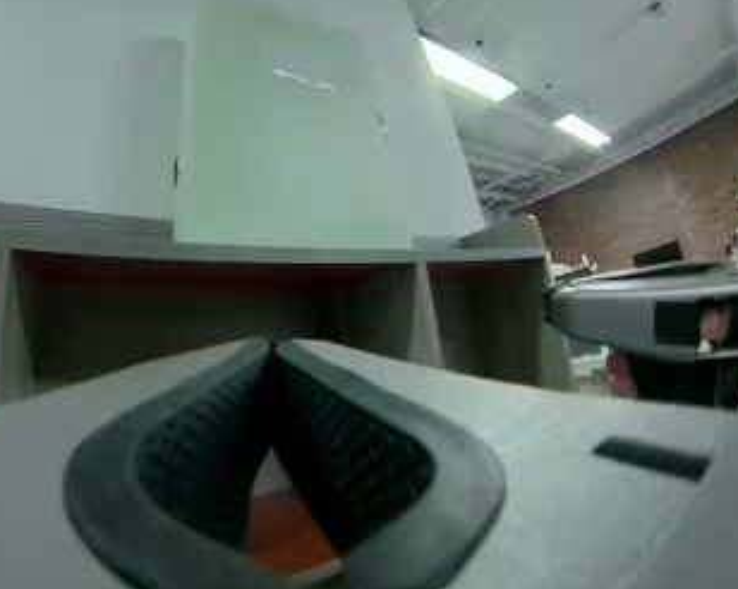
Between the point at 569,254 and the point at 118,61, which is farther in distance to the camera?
the point at 569,254

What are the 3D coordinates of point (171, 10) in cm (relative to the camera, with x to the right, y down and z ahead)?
(-25.3, -36.9, 32.8)

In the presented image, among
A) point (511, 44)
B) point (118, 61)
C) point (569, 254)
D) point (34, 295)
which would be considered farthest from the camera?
point (569, 254)

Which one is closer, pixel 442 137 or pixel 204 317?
pixel 204 317

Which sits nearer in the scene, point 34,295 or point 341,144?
point 34,295

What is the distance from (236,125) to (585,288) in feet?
0.967

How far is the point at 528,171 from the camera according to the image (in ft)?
17.441

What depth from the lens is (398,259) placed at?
317mm

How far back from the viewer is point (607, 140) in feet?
14.343

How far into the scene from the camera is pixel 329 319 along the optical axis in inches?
16.16

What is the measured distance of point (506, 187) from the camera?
233.44 inches

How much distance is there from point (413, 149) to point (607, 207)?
5.914m

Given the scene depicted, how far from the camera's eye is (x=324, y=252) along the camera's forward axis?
0.274 meters

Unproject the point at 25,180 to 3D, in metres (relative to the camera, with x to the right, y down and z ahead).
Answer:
(-0.301, -0.079, 0.219)

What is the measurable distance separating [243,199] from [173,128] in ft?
0.456

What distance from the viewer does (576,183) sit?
541.3cm

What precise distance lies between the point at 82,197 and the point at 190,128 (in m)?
0.123

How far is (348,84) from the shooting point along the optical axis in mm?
390

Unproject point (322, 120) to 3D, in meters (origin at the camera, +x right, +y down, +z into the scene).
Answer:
(-0.045, -0.183, 0.353)

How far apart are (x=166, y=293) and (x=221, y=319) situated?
0.193 feet

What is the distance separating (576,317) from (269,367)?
0.507ft

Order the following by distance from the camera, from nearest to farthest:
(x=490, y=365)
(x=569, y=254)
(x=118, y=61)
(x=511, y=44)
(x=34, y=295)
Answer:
1. (x=34, y=295)
2. (x=118, y=61)
3. (x=490, y=365)
4. (x=511, y=44)
5. (x=569, y=254)

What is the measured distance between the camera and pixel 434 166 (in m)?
0.611
